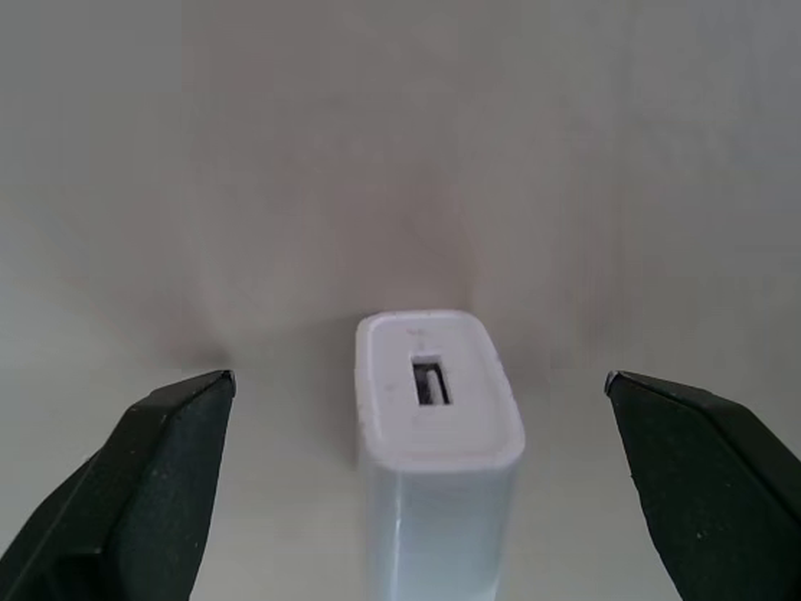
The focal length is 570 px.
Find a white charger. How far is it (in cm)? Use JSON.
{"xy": [441, 425], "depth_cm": 8.5}
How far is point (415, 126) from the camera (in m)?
0.085
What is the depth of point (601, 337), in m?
0.108
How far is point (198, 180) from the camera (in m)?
0.087
